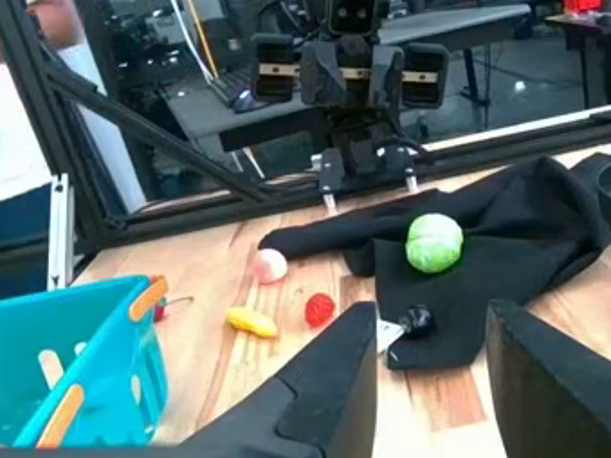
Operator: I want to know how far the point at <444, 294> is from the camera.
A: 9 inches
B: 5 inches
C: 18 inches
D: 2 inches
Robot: C
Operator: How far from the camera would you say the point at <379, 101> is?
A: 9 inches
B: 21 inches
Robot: B
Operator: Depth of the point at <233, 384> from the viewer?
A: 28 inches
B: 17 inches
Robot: B
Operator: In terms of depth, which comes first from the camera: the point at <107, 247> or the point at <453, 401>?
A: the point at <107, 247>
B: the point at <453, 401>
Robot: B
